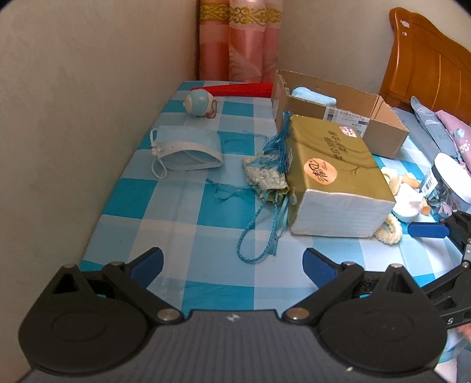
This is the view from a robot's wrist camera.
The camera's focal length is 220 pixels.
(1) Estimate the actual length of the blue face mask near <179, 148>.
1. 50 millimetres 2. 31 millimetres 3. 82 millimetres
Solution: 3. 82 millimetres
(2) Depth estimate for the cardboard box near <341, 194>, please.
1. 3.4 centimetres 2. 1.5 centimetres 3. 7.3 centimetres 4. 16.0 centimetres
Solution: 4. 16.0 centimetres
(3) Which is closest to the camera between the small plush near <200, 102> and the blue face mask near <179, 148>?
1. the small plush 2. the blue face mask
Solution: 2. the blue face mask
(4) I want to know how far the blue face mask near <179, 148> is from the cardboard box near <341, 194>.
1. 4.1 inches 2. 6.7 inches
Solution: 2. 6.7 inches
